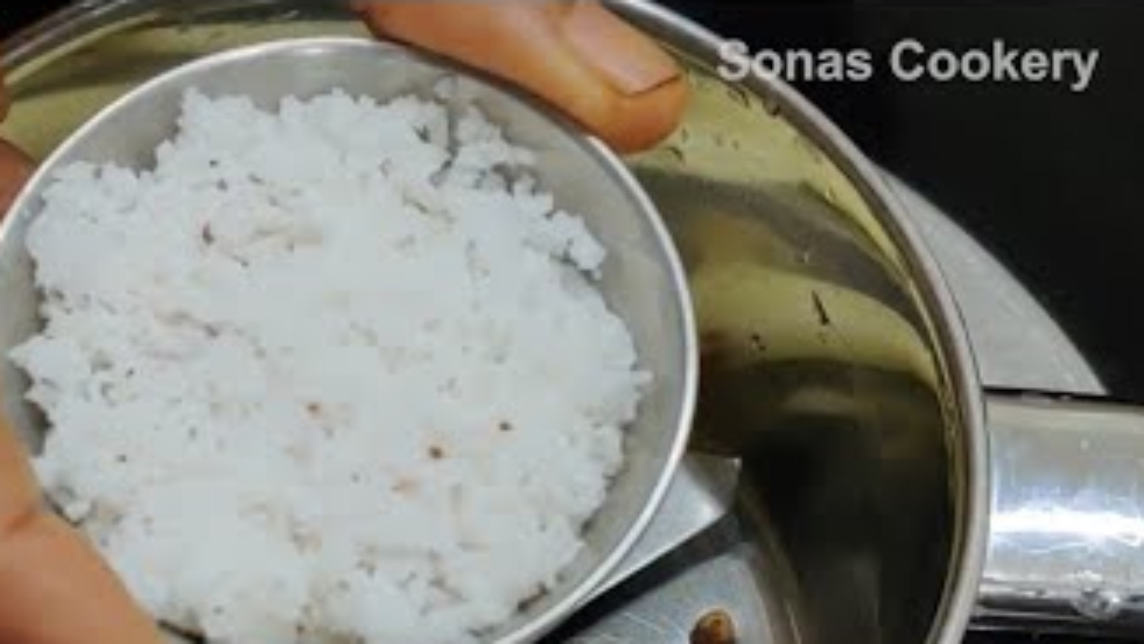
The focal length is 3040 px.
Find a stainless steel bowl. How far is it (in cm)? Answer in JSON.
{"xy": [558, 169], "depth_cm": 33.5}
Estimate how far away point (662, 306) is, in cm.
33.3
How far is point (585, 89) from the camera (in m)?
0.33
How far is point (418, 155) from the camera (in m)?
0.33
